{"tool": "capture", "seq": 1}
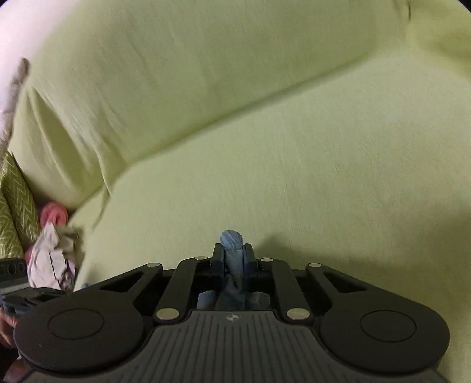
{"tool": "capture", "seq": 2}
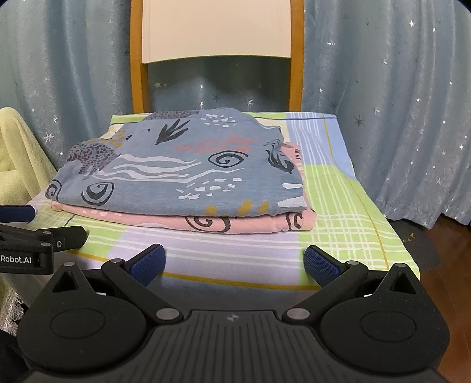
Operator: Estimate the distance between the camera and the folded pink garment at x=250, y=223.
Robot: It's about 15.4 centimetres away.
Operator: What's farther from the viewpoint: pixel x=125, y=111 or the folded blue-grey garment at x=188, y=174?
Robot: That's pixel x=125, y=111.
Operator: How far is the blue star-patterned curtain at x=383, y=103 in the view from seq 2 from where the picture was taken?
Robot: The depth is 38.7 centimetres.
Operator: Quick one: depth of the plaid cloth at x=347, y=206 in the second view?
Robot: It's about 18.6 centimetres away.
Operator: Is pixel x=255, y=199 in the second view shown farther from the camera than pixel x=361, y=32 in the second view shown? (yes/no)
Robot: no
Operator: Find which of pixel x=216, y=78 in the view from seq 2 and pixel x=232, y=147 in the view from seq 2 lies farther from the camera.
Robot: Probably pixel x=216, y=78 in the view from seq 2.
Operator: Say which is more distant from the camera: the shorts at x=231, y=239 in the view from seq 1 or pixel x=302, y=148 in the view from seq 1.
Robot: Pixel x=302, y=148 in the view from seq 1 is farther.
